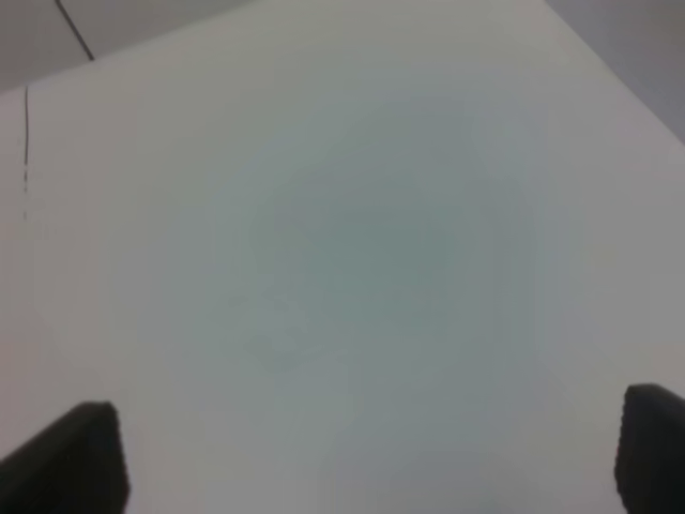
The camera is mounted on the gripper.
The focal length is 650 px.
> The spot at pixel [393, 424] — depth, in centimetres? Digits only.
39.1
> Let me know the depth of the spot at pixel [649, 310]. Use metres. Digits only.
0.433
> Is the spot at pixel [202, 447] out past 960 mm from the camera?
no
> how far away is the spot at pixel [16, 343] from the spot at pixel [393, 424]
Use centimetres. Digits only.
25.8
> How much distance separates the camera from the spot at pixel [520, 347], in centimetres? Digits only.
42.1
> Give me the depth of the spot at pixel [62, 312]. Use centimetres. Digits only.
45.6
